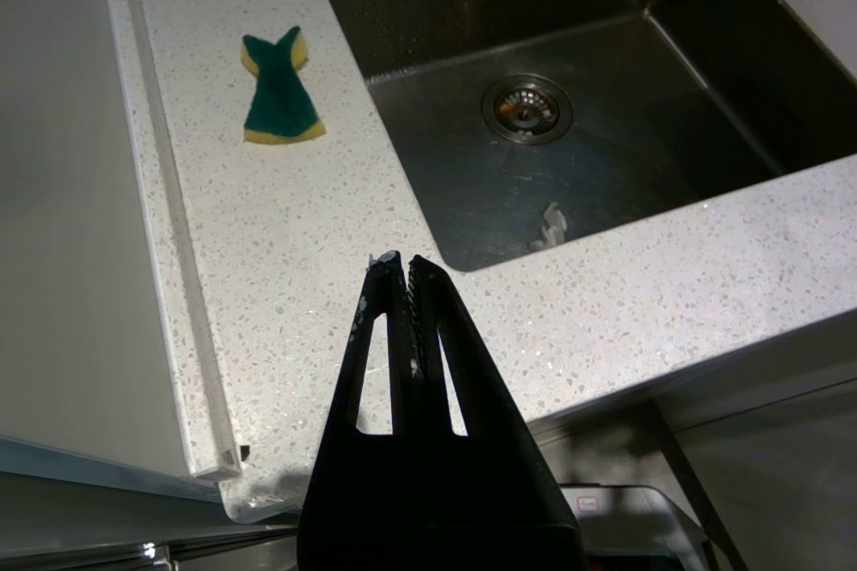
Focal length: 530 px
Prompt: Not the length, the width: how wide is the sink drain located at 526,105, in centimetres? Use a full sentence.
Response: The sink drain located at 526,105 has a width of 11.2 centimetres.

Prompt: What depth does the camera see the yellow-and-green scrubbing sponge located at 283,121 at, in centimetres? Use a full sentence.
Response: The range from the camera to the yellow-and-green scrubbing sponge located at 283,121 is 38.0 centimetres.

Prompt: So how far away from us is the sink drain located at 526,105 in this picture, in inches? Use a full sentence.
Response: The distance from the camera to the sink drain located at 526,105 is 26.1 inches.

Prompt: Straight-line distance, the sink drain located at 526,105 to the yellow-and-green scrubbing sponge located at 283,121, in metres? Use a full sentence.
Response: The segment joining the sink drain located at 526,105 and the yellow-and-green scrubbing sponge located at 283,121 has a length of 0.403 metres.

